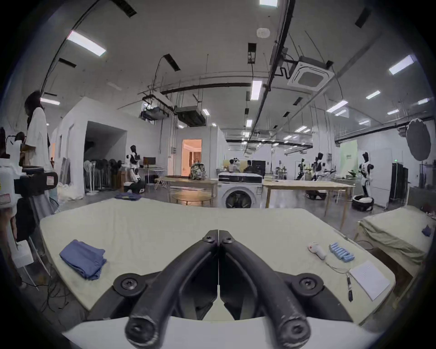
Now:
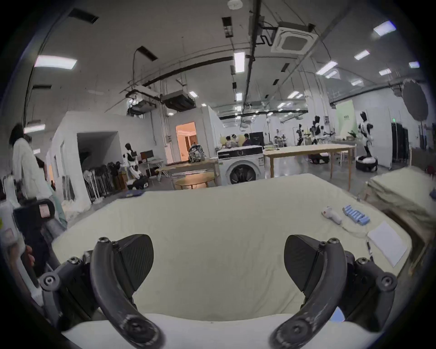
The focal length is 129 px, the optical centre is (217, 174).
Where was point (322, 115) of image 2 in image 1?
[325, 152]
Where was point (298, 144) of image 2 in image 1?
[298, 178]
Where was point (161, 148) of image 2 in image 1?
[164, 158]
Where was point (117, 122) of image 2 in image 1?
[128, 121]
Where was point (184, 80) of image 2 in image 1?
[201, 97]
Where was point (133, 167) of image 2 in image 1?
[134, 170]
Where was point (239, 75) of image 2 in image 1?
[253, 103]
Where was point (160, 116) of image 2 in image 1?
[170, 126]
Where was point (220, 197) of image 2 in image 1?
[213, 218]
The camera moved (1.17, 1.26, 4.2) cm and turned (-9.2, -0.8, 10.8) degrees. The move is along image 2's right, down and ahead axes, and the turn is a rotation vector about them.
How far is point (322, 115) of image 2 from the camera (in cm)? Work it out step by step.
Same point in image 1: (325, 152)
Lens distortion: too large to triangulate
Depth by eye ≈ 448.5 cm
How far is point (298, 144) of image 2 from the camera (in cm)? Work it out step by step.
Same point in image 1: (298, 178)
Lens distortion: too large to triangulate
Depth by eye ≈ 575.3 cm
